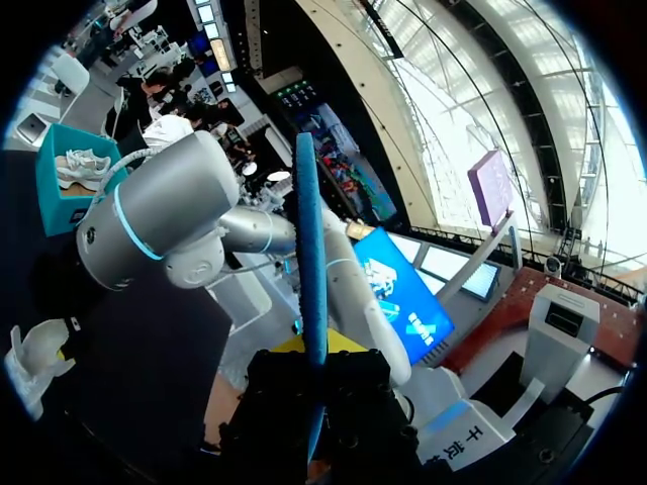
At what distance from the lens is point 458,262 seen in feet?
9.385

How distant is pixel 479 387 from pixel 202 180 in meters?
2.246

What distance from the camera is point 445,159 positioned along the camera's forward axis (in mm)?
4335

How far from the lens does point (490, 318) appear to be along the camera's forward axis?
5.802ft

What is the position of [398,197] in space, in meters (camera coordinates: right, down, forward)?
(2.326, -1.507, 6.045)

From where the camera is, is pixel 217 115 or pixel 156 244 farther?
pixel 217 115

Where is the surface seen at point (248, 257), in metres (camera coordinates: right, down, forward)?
(-0.655, 0.086, 1.832)

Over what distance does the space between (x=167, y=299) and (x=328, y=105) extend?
674.3cm

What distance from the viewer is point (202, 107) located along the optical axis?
450.9 cm

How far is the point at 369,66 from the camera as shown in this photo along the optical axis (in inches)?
155.11

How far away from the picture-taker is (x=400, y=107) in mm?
4531

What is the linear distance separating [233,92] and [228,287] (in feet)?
23.510

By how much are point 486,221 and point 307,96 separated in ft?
20.127

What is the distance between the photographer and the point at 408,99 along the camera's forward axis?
4256 millimetres

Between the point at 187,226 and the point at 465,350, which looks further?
the point at 465,350

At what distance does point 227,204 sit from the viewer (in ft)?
0.630

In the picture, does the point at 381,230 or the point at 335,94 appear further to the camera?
the point at 335,94
